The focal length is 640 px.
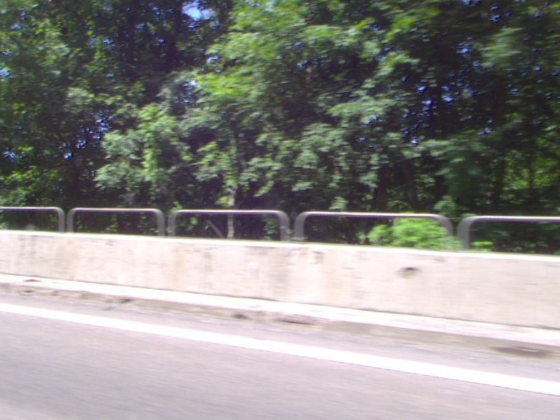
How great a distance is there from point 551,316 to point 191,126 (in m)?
11.2

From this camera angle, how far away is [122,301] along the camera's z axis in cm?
846

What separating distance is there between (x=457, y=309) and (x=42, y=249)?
656 cm

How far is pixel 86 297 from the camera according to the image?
8745 mm

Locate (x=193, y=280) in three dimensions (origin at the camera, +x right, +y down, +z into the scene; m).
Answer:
(-1.20, 0.93, 8.75)

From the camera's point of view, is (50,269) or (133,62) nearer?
(50,269)

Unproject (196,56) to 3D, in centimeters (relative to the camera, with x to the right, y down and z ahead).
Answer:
(-241, -421, 1796)

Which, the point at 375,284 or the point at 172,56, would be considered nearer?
the point at 375,284

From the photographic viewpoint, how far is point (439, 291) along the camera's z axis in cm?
726

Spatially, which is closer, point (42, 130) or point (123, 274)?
point (123, 274)

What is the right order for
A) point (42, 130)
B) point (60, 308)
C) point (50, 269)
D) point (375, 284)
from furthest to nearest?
point (42, 130)
point (50, 269)
point (60, 308)
point (375, 284)

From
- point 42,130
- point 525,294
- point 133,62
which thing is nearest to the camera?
point 525,294

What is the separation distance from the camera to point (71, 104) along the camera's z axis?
15.7m

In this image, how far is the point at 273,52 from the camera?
49.5 ft

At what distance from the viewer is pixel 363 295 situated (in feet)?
25.1

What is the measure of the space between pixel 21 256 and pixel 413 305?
6.57 meters

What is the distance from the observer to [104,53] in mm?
18830

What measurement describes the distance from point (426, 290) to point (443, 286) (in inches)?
7.9

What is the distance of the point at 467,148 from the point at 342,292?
586 centimetres

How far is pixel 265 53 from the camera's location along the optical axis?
14.1m

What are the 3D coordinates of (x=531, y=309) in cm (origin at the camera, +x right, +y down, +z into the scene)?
(255, 98, 683)

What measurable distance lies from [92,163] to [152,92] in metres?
4.04

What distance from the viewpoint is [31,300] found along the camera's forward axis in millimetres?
8724
